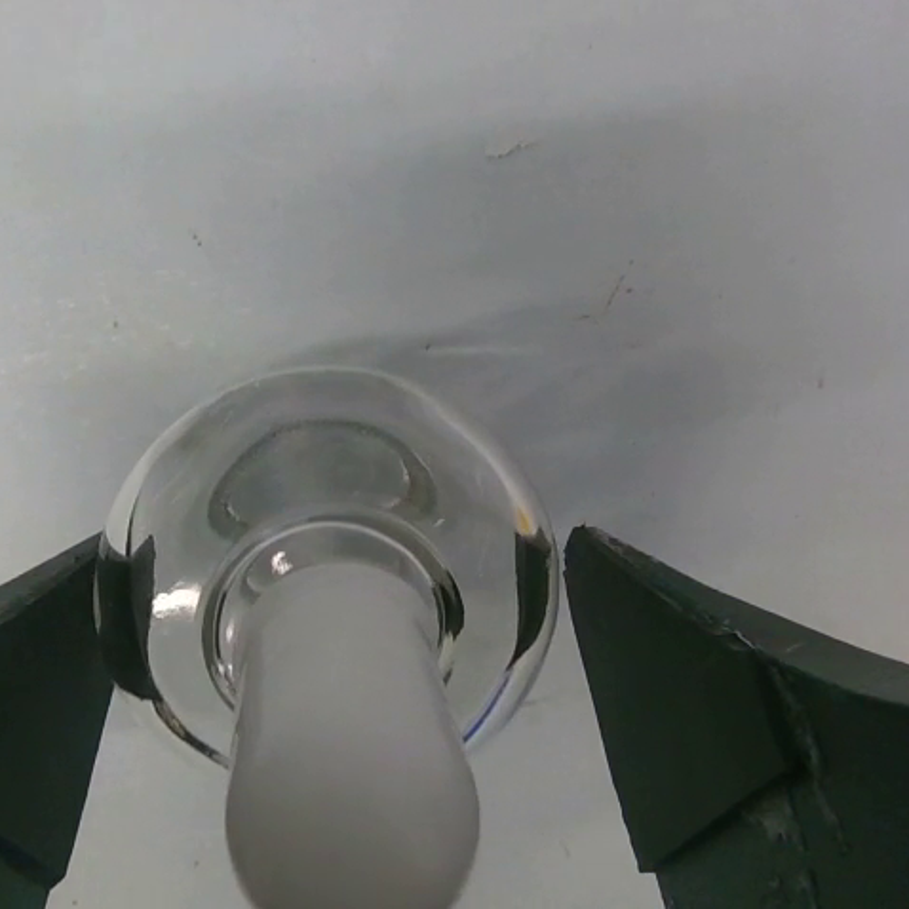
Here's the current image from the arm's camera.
[request] sideways offset the white stopper seen at (x=352, y=793) vs gripper
(Unit: cm) Digits only. Positive means right.
[reply] 0.1
[request] Give the depth of the white stopper seen at (x=352, y=793) relative to the camera. (Unit: cm) Digits only.
[reply] 7.5
